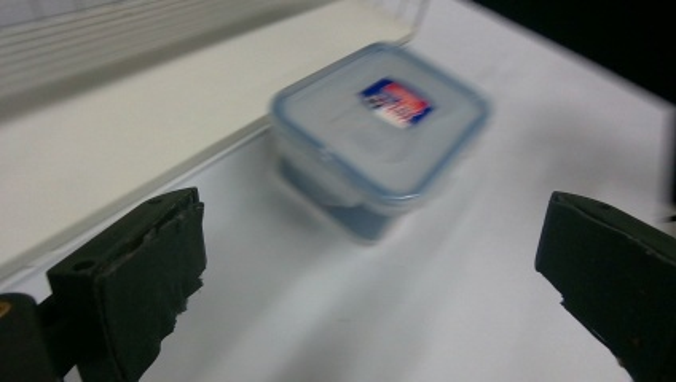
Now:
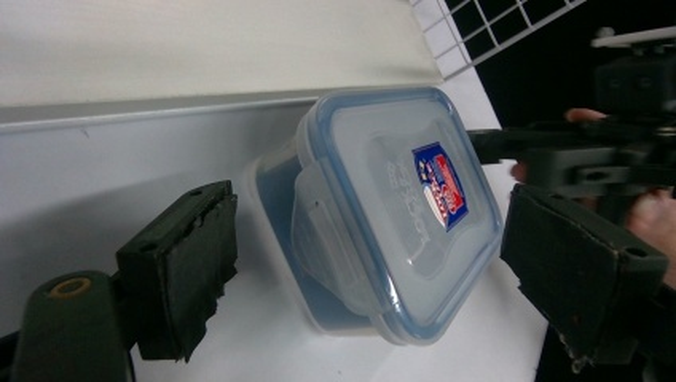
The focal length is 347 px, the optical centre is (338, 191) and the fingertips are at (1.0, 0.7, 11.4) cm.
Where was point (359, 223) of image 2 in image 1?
[323, 152]
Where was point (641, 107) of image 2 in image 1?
out of view
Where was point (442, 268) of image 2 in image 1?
[417, 152]
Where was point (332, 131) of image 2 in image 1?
[285, 113]
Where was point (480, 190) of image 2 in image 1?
[447, 87]
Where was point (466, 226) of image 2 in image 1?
[441, 117]
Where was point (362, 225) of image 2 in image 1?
[326, 154]
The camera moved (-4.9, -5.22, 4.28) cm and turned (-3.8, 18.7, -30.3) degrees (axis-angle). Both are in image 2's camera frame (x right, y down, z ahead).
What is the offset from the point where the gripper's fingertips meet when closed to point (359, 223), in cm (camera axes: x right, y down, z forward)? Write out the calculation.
Same point in image 1: (323, 152)
Lens distortion: small
Without the rotation = (323, 152) rotated by (3.8, -18.7, 30.3) degrees = (239, 93)
Disparity in y = 93 - 223 = -130 px
Pixels from centre = 93 - 191 = -98 px
Depth = (focal length · move down - pixels from centre · move ahead) / disparity = (347 · (-5.22) - (-98) · 4.28) / (-130) = (-1811.34 - (-419.44)) / (-130) = -1391.9 / (-130) = 10.7 cm
Right of the camera = (x - centre x) · depth / focal length = (359 - 338) · 10.7 / 347 = 0.6 cm
Down from the camera = (y - centre y) · depth / focal length = (223 - 191) · 10.7 / 347 = 1.0 cm
Offset = (right, down, depth) - fingertips = (0.6, 1.0, 10.7) - (1.0, 0.7, 11.4) = (-0.4, 0.3, -0.7) cm
Is that point where the fingertips would close? yes
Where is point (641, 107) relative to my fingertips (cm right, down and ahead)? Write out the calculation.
Same point in image 1: out of view, so can't triangulate
Estimated depth ≈ 20.9 cm
Right of the camera ≈ 18.5 cm
Down from the camera ≈ -5.1 cm
Offset = (right, down, depth) - fingertips = (18.5, -5.1, 20.9) - (1.0, 0.7, 11.4) = (17.5, -5.8, 9.5) cm
Is that point where the fingertips would close? no
